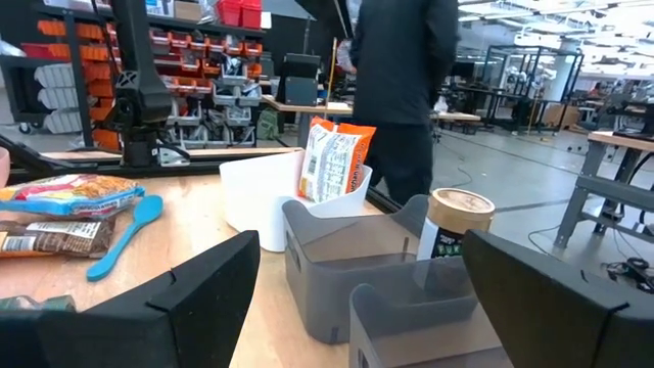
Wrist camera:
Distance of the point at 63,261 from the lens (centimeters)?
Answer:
35.2 centimeters
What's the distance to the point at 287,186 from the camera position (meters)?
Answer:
0.553 meters
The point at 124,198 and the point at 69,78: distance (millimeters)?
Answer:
2385 millimeters
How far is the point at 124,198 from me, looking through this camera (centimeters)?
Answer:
44.9 centimeters
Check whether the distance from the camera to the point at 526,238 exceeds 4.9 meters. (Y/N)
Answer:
N
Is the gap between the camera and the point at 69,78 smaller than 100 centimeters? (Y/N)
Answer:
N
